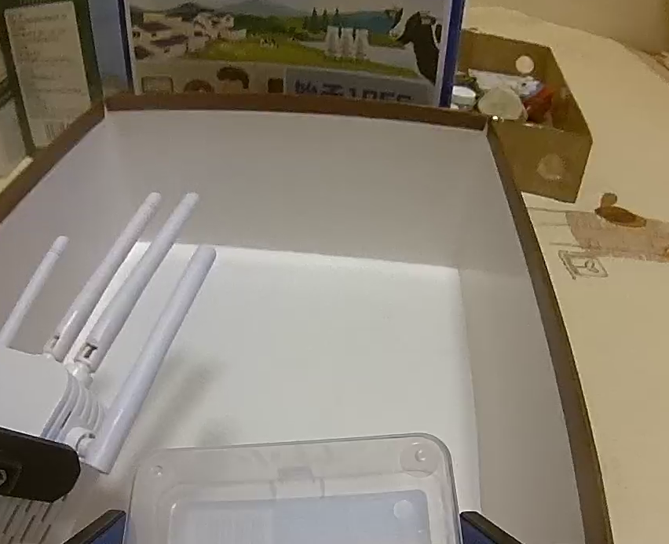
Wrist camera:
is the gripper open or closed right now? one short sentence The gripper is open.
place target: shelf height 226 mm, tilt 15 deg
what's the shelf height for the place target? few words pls 226 mm
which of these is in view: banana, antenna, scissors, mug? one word Antenna
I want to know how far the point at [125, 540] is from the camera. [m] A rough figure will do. 0.11 m
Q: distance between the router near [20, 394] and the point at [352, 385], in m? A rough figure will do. 0.19 m
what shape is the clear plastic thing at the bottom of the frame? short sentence It's a rectangle with rounded corners.
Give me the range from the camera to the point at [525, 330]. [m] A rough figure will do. 0.23 m
